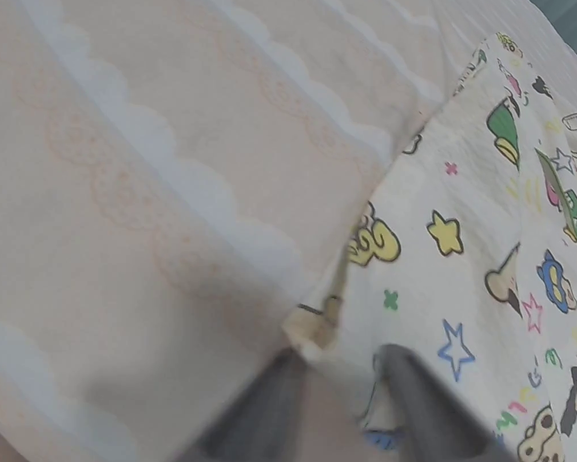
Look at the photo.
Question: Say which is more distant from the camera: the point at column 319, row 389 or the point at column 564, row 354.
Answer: The point at column 564, row 354.

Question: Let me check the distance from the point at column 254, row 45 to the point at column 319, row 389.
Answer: Just about 0.147 m.

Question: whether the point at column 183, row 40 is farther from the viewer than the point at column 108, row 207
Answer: Yep

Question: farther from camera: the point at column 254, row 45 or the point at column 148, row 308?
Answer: It's the point at column 254, row 45.

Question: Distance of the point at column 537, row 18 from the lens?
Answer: 0.543 m, roughly.

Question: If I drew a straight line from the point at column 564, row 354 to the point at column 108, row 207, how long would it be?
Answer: Roughly 0.253 m in a straight line.

